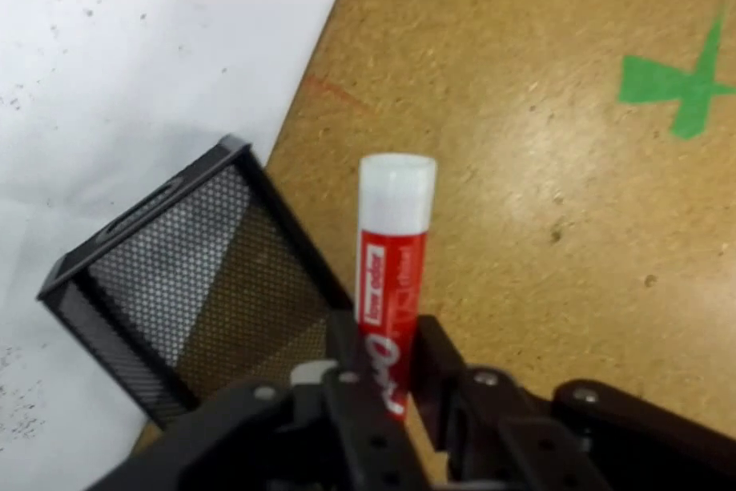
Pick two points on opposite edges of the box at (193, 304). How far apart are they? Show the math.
Actual size: about 11.1 cm
Endpoints: (105, 370), (300, 226)
Apparent size = sqrt((300 - 105)^2 + (370 - 226)^2) = 242 px
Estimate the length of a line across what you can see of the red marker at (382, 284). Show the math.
Actual size: about 1.6 cm
Endpoints: (356, 282), (419, 289)
Apparent size = sqrt((419 - 356)^2 + (289 - 282)^2) = 63 px
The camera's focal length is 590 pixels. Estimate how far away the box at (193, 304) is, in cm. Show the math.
Distance = focal length * actual size / apparent size = 590 * 11.1 / 242 = 27.1 cm
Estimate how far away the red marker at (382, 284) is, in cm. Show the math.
Distance = focal length * actual size / apparent size = 590 * 1.6 / 63 = 15.0 cm
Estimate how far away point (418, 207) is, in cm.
14.4
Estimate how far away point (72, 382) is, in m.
0.290
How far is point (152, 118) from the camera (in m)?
0.261
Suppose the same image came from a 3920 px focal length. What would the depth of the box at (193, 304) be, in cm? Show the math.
Distance = focal length * actual size / apparent size = 3920 * 11.1 / 242 = 179.8 cm
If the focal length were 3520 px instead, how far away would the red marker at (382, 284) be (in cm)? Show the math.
Distance = focal length * actual size / apparent size = 3520 * 1.6 / 63 = 89.4 cm
